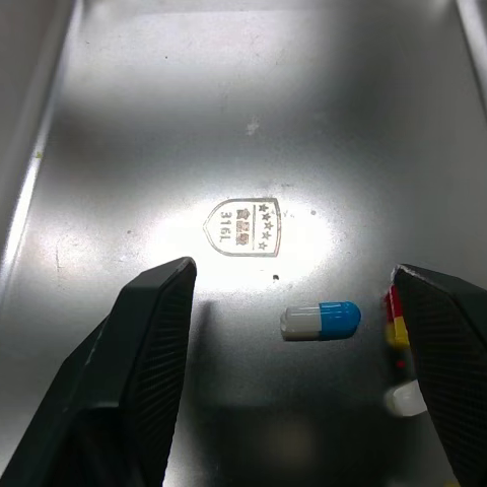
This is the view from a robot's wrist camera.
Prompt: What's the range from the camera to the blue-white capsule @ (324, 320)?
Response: 11.0 cm, roughly.

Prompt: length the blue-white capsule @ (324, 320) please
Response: It's 2.2 cm long.

